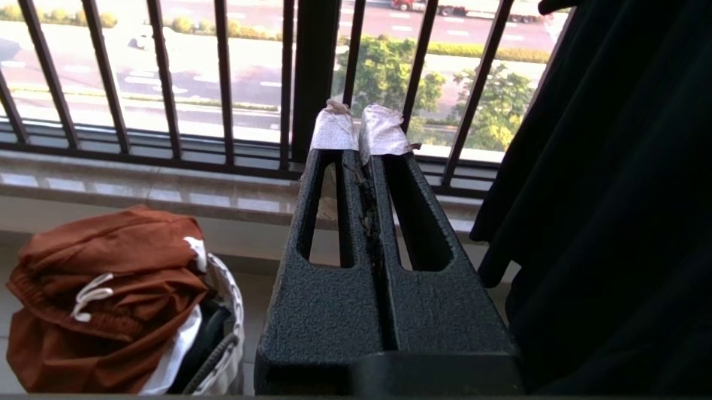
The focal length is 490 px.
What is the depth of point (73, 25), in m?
0.958
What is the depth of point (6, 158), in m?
1.192
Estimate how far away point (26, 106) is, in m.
1.135
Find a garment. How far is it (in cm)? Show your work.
Pixel: (91, 341)
Endpoints: (19, 299), (201, 299)
Size in the image = 201 - 19 = 182 px
Real size ≈ 27.0 cm
Distance = focal length * real size / size in the image = 490 * 27.0 / 182 = 72.7 cm
